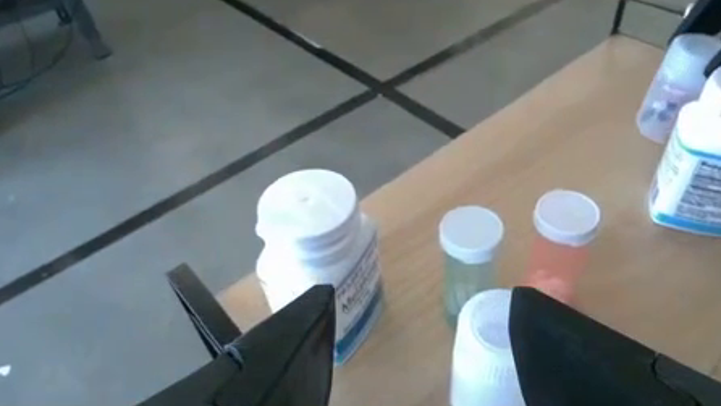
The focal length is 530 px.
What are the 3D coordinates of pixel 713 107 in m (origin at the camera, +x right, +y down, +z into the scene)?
(0.165, -0.045, 0.236)

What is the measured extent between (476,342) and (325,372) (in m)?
0.101

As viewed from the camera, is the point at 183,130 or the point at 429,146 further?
the point at 183,130

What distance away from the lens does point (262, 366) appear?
0.227 ft

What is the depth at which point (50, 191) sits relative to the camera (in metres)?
1.990

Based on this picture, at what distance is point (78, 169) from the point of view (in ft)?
6.811

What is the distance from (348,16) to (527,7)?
35.99 inches

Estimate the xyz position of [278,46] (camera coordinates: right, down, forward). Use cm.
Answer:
(-39.6, -76.5, 260.5)

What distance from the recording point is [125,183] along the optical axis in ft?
6.483

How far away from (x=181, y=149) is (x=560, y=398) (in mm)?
2143

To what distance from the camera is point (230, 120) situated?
2185mm

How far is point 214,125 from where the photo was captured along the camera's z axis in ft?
7.147

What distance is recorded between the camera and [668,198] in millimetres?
270

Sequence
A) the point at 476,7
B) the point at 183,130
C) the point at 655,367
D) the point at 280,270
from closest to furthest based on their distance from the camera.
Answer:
the point at 655,367 < the point at 280,270 < the point at 183,130 < the point at 476,7

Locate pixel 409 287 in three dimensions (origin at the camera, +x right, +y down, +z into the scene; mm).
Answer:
(26, 44, 270)

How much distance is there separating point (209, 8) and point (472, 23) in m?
1.472

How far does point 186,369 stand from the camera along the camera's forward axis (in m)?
1.391

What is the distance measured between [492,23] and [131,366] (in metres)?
2.144

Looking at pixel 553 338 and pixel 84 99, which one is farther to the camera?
pixel 84 99

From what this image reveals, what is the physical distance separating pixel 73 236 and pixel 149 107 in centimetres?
74.0

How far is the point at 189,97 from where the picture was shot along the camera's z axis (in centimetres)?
234.2

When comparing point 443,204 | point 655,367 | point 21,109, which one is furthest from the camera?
point 21,109

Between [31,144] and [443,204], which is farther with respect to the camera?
[31,144]
